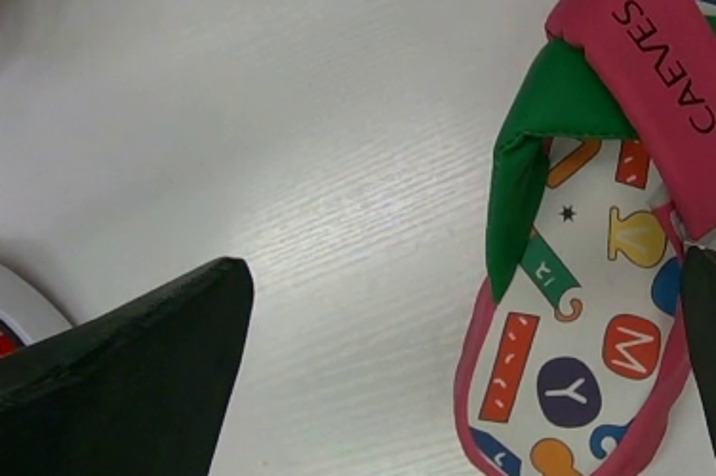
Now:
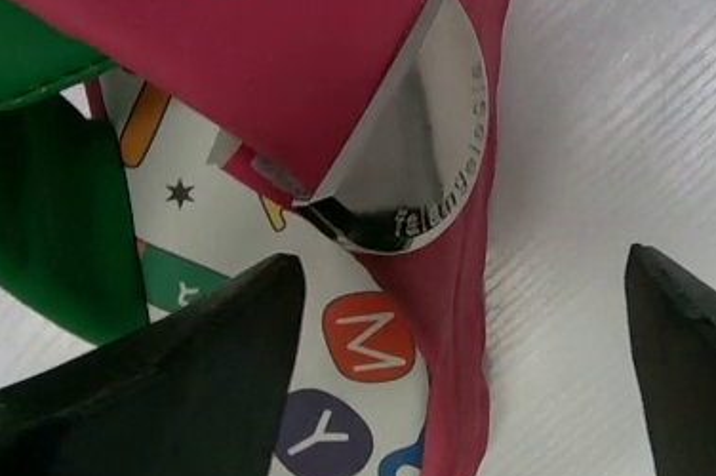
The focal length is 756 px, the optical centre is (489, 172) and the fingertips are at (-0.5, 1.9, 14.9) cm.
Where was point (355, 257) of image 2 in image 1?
[652, 296]
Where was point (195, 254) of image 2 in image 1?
[558, 250]
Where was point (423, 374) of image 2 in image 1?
[651, 384]
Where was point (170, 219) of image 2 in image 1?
[555, 225]
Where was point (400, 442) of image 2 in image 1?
[615, 421]
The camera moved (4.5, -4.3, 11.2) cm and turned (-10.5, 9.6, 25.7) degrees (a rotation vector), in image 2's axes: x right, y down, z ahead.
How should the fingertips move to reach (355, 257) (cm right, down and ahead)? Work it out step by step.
Same point in image 1: (652, 296)
Lens distortion: small
With the camera's turn undone = (652, 296) rotated by (10.5, -9.6, -25.7) degrees = (532, 107)
Parallax in x = 532 - 355 = 177 px
Pixels from centre = 532 - 489 = 43 px
Depth = (focal length * move right - pixels from centre * move ahead) / parallax = (756 * 4.5 - 43 * 11.2) / 177 = (3402 - 481.6) / 177 = 2920.4 / 177 = 16.5 cm
Right of the camera = (x - centre x) * depth / focal length = (355 - 489) * 16.5 / 756 = -2.9 cm
Down from the camera = (y - centre y) * depth / focal length = (257 - 172) * 16.5 / 756 = 1.9 cm
Offset = (right, down, depth) - fingertips = (-2.9, 1.9, 16.5) - (-0.5, 1.9, 14.9) = (-2.4, 0.0, 1.6) cm
Between the fingers? maybe
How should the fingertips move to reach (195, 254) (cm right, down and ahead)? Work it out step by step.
Same point in image 1: (558, 250)
Lens distortion: small
With the camera's turn undone = (558, 250) rotated by (10.5, -9.6, -25.7) degrees = (431, 106)
Parallax in x = 431 - 195 = 236 px
Pixels from centre = 431 - 489 = -58 px
Depth = (focal length * move right - pixels from centre * move ahead) / parallax = (756 * 4.5 - (-58) * 11.2) / 236 = (3402 - (-649.6)) / 236 = 4051.6 / 236 = 17.2 cm
Right of the camera = (x - centre x) * depth / focal length = (195 - 489) * 17.2 / 756 = -6.7 cm
Down from the camera = (y - centre y) * depth / focal length = (254 - 172) * 17.2 / 756 = 1.9 cm
Offset = (right, down, depth) - fingertips = (-6.7, 1.9, 17.2) - (-0.5, 1.9, 14.9) = (-6.2, 0.0, 2.3) cm
Between the fingers? no
